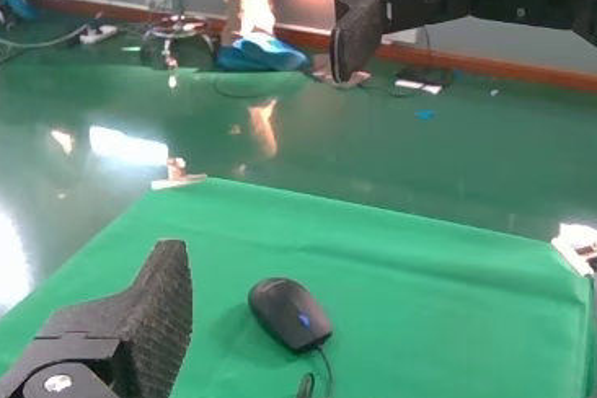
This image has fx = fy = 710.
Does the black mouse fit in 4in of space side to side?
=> yep
